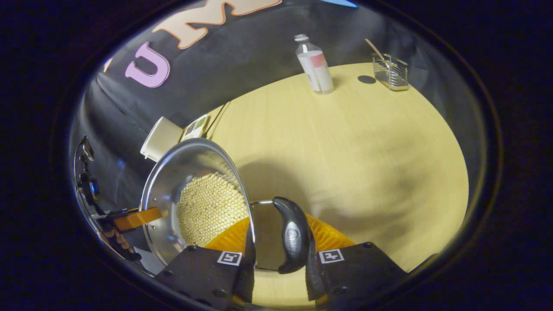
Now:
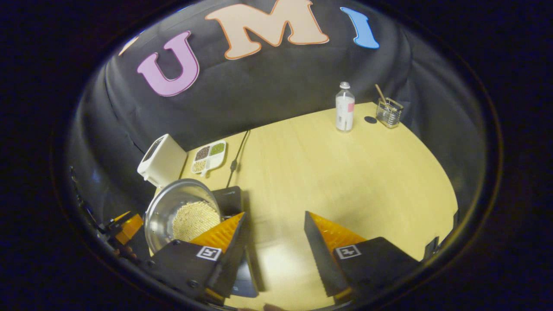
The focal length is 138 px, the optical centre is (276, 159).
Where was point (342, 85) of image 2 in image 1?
[297, 38]
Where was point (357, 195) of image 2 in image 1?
[299, 180]
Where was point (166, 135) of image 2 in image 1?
[161, 118]
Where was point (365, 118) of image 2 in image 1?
[359, 78]
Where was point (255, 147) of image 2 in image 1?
[228, 118]
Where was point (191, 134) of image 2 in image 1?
[182, 113]
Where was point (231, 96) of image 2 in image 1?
[201, 75]
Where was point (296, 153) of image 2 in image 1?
[256, 123]
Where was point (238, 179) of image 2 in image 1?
hidden
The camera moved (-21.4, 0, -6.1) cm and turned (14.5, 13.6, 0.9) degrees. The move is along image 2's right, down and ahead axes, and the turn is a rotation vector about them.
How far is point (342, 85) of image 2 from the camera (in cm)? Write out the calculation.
Same point in image 1: (297, 38)
Lens distortion: too large to triangulate
Estimated depth ≈ 33.2 cm
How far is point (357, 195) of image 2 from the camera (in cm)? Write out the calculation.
Same point in image 1: (299, 180)
Lens distortion: too large to triangulate
Estimated depth ≈ 28.7 cm
